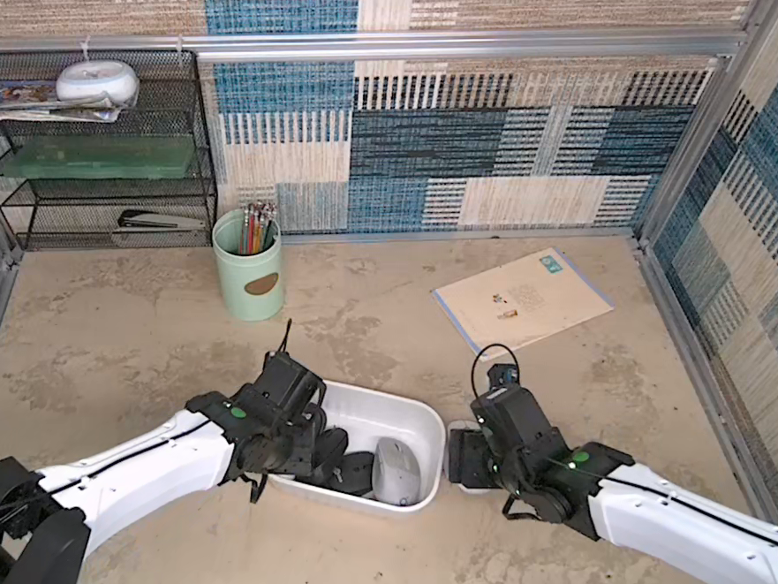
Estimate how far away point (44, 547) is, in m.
0.44
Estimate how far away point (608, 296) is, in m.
1.14
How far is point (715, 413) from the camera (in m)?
1.04
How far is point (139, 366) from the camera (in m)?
1.06
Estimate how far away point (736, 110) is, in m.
1.01
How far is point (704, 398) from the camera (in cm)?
103.2
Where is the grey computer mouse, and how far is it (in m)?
(396, 474), 0.889 m
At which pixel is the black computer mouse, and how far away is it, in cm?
(352, 474), 91.3 cm
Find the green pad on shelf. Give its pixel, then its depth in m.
(33, 156), 1.007 m
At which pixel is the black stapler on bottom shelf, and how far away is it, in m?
(129, 218), 1.123 m
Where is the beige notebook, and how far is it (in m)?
(499, 309), 1.122 m
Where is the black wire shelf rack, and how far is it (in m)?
(94, 148), 1.096 m
